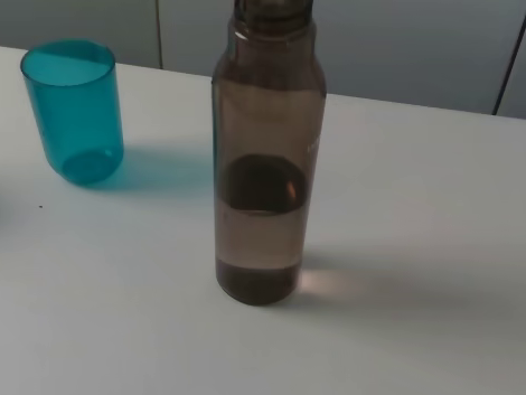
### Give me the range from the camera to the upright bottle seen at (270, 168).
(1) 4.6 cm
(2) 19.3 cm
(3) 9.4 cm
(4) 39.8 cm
4

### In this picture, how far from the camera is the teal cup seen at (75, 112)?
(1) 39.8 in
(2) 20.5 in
2

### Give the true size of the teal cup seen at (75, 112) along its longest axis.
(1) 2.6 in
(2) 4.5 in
2

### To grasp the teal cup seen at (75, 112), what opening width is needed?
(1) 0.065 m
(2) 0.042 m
1

